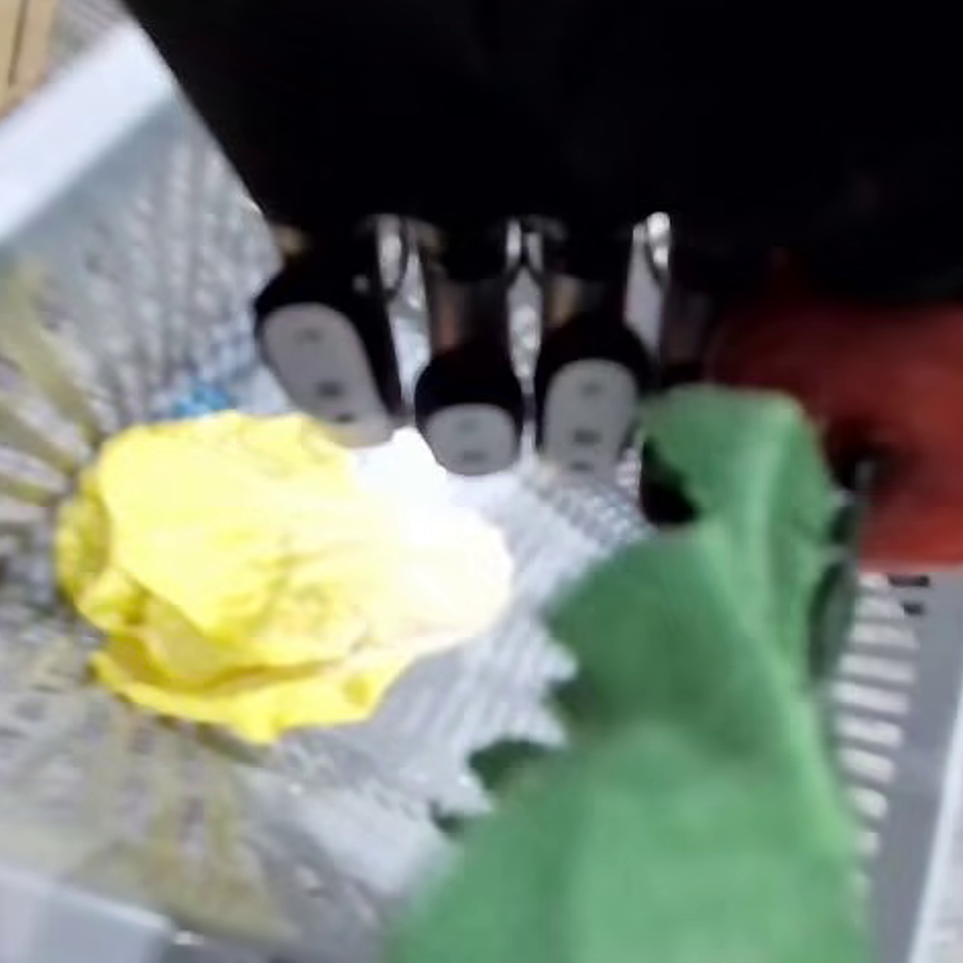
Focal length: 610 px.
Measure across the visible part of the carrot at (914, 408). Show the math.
True size ≈ 3.6 cm
Edges: (911, 571), (916, 310)
Apparent size = √((916 − 911)² + (571 − 310)²) = 261 px
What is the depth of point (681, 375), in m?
0.09
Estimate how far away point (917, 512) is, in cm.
8.1
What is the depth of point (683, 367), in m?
0.09
